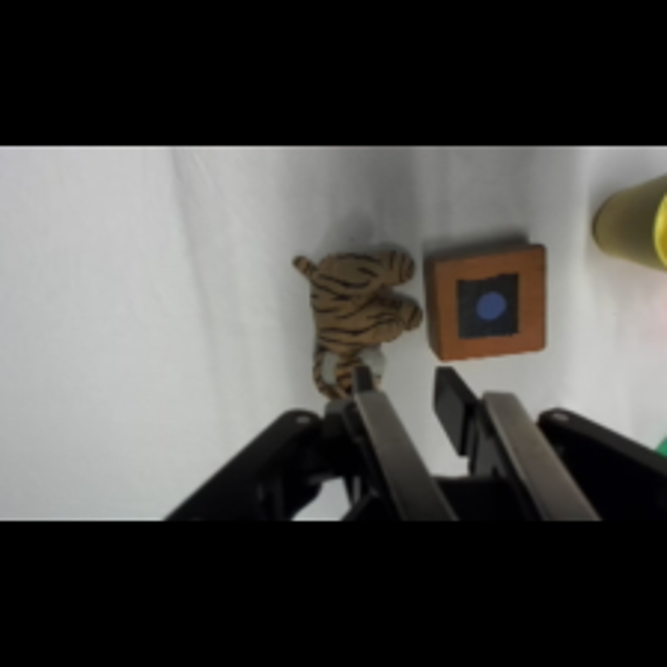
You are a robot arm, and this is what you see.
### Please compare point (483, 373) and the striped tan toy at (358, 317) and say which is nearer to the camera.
The striped tan toy at (358, 317).

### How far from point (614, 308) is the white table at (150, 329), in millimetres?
About 441 millimetres.

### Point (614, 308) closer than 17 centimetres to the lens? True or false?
False.

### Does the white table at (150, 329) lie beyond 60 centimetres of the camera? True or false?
False.

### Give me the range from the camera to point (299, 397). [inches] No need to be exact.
About 15 inches.

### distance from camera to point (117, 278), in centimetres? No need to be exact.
About 34 centimetres.

